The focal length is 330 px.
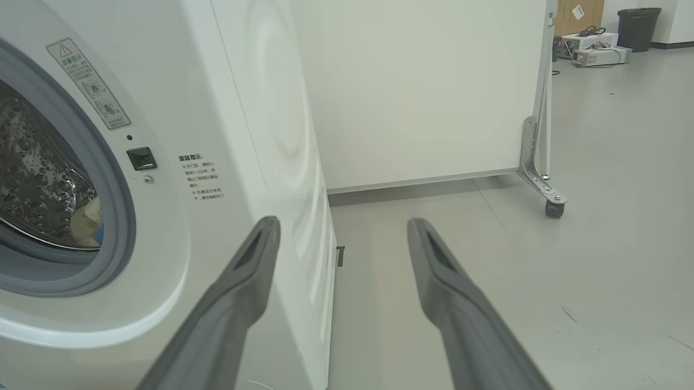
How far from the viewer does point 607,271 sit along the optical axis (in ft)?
2.32

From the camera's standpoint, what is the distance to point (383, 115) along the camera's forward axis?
901mm

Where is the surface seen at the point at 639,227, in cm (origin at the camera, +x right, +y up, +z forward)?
(72.2, -8.1, 81.7)

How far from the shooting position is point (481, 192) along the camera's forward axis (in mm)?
1061

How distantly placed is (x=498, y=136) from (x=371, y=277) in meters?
0.53

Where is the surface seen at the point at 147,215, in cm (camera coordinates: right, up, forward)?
(-20.8, -2.1, 33.0)

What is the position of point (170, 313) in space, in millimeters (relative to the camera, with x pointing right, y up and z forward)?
(-213, -142, 372)

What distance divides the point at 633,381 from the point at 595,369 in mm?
53

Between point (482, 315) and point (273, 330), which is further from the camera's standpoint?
point (273, 330)

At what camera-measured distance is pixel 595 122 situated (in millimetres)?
1490

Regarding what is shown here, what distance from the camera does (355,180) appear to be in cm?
99.0

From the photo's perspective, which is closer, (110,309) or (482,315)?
(482,315)

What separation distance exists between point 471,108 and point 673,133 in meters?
1.01

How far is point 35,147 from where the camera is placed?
605 mm

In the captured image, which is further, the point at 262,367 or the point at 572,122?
the point at 572,122

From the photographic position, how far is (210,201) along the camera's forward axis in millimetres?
303

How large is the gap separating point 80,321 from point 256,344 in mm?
245

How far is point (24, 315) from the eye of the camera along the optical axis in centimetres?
40.0

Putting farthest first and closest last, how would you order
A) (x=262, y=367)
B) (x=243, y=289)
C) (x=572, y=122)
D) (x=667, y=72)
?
(x=667, y=72) → (x=572, y=122) → (x=262, y=367) → (x=243, y=289)

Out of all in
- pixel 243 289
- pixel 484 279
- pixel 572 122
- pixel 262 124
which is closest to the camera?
pixel 243 289

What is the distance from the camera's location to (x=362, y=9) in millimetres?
786

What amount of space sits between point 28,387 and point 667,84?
2.87m

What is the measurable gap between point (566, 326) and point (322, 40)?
2.631 feet
